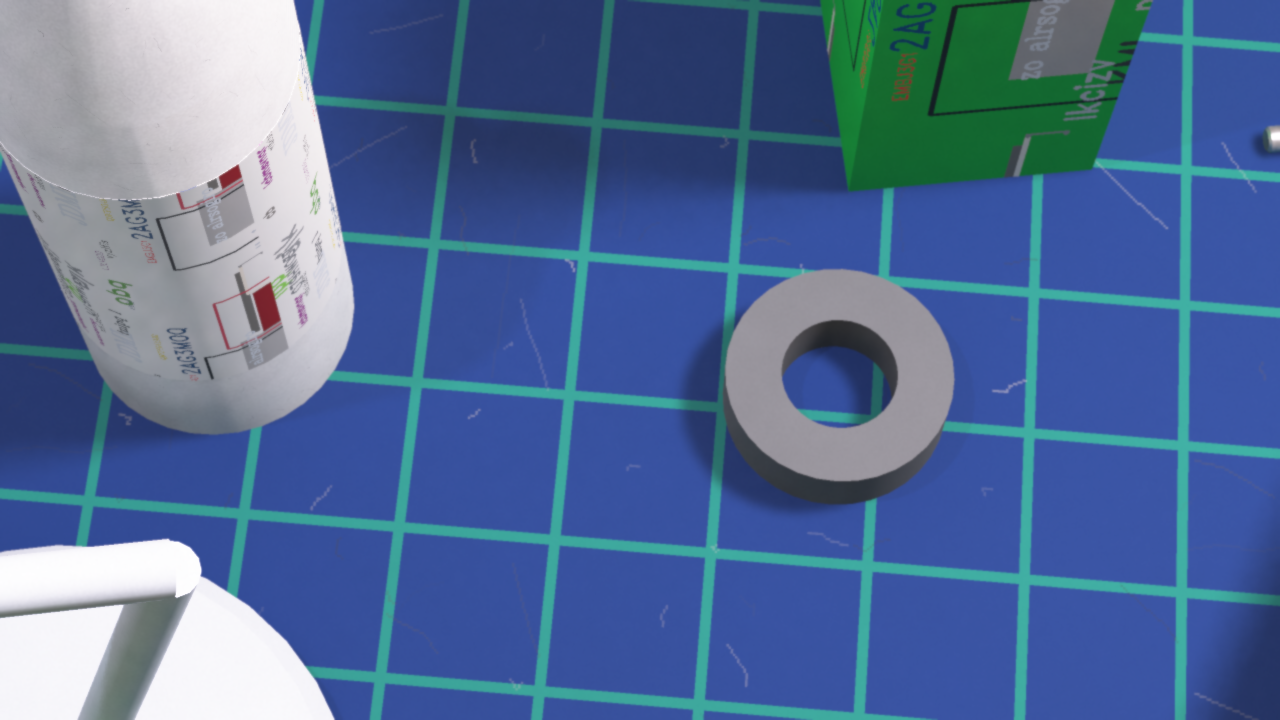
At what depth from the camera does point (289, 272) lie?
0.710m

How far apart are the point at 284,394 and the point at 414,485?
4.4cm

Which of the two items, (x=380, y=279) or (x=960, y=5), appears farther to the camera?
(x=380, y=279)

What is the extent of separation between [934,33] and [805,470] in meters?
0.123

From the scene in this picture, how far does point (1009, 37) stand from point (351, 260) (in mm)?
199

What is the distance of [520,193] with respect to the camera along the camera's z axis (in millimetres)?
808

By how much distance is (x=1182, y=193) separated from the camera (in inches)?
31.90

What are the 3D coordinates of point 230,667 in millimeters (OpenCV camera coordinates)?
(-107, 81, 734)

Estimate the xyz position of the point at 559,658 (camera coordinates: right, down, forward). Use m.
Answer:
(-0.022, 0.080, 0.755)

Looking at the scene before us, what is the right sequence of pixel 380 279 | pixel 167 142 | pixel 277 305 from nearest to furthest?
pixel 167 142 < pixel 277 305 < pixel 380 279

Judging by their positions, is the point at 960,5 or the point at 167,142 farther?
the point at 960,5

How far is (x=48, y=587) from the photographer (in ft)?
1.773

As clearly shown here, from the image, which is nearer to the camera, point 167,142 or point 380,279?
point 167,142

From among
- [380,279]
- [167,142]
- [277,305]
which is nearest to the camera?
[167,142]

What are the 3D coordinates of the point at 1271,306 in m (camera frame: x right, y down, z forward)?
(0.180, -0.015, 0.797)

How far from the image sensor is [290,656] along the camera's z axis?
2.425 ft

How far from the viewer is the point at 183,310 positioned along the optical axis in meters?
0.699

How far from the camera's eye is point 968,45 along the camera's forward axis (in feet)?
2.406

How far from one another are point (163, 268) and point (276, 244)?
1.21 inches

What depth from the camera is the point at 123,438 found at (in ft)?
2.552

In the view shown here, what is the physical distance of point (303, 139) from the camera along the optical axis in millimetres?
674

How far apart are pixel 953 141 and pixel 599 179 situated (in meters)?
0.103

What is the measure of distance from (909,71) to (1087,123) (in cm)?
6.8
